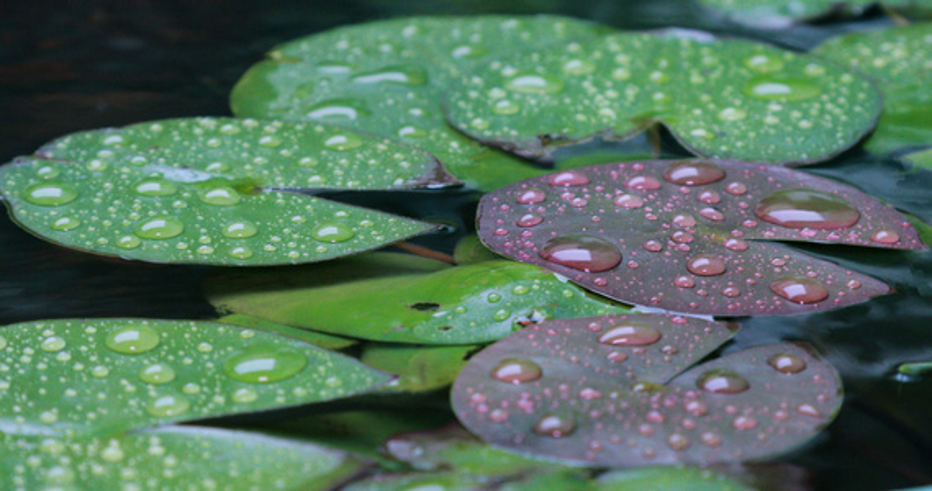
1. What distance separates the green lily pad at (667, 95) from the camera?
27.6 cm
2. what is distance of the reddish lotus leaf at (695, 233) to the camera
22.4 cm
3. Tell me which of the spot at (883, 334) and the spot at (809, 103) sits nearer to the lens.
the spot at (883, 334)
